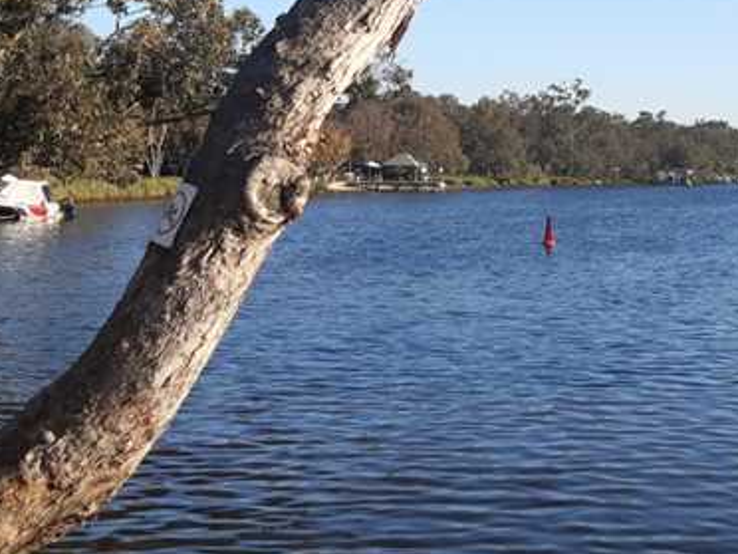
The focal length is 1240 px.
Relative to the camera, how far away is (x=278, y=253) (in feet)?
182

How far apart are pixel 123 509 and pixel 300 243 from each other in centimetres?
4928

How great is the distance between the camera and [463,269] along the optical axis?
48.0 meters

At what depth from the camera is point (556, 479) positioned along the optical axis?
50.3 ft

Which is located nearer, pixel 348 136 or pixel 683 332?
pixel 348 136

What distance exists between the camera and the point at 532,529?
43.6 ft

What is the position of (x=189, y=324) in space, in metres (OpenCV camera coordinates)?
(-0.96, 0.25, 7.09)

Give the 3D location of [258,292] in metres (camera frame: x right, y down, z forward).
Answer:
(-3.28, 0.44, 39.22)

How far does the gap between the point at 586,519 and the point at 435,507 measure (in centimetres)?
175

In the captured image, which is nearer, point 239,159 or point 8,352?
point 239,159

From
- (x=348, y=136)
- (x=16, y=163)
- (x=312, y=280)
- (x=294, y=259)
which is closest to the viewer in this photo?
(x=348, y=136)

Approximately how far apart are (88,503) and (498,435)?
10773 millimetres

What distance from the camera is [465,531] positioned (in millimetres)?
13338

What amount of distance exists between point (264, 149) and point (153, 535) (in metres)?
7.64

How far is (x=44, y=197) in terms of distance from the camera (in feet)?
261

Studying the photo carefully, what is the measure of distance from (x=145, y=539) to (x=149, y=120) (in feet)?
24.8

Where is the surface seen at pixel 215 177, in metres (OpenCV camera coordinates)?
(-0.81, -0.54, 6.84)

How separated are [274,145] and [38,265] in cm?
4392

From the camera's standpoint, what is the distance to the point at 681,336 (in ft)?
92.2

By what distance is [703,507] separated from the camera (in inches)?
547

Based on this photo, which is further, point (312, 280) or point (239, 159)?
point (312, 280)

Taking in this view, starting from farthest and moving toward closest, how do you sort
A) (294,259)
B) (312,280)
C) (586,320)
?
(294,259) → (312,280) → (586,320)

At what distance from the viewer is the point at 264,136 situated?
6.75 metres
